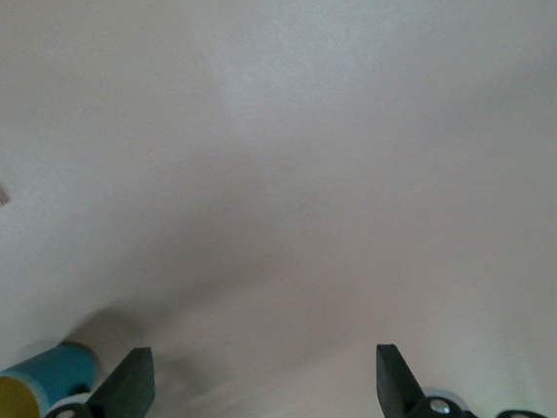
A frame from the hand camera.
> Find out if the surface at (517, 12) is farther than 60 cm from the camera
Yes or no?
No.
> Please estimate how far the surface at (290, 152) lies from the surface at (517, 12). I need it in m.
0.290 m.
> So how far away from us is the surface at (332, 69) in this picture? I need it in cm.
41.0 cm.
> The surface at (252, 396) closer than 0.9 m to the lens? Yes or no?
Yes.
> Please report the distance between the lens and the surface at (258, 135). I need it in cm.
42.5 cm.
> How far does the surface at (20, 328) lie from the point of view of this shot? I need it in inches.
18.4 in.
